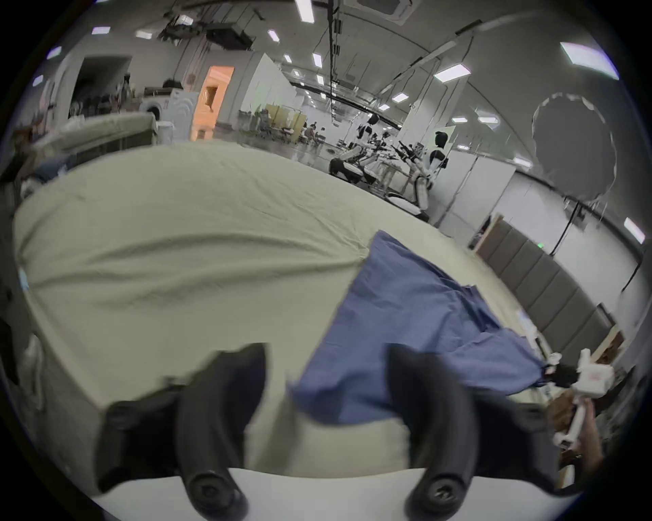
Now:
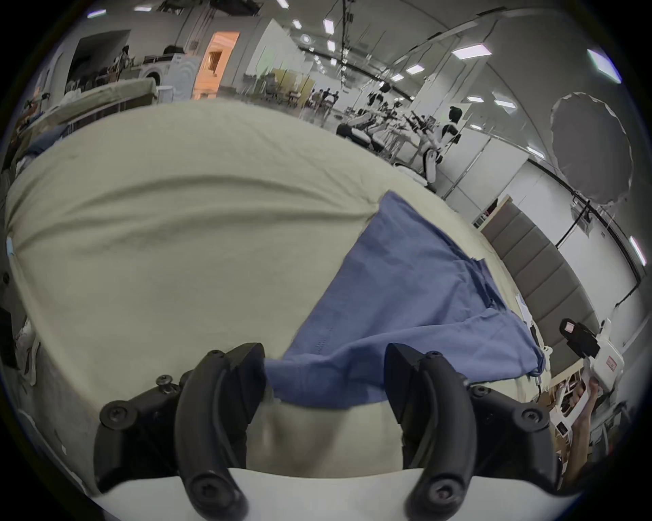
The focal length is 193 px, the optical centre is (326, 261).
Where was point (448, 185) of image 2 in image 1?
[440, 210]
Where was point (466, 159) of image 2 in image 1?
[456, 182]
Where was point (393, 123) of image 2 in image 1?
[383, 154]
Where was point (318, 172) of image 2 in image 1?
[311, 221]
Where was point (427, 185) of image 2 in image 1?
[419, 214]
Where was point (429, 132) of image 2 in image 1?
[417, 160]
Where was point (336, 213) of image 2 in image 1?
[328, 263]
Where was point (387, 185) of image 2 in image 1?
[377, 224]
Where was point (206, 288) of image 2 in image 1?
[220, 340]
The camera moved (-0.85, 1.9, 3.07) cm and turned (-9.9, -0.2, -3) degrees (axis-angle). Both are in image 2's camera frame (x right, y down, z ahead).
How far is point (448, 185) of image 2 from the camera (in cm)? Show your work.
Match in image 1: (440, 210)
Lens distortion: too large to triangulate
Estimated depth ~ 306.4 cm
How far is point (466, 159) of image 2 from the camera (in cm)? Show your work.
Match in image 1: (456, 182)
Lens distortion: too large to triangulate
Estimated depth ~ 265.6 cm
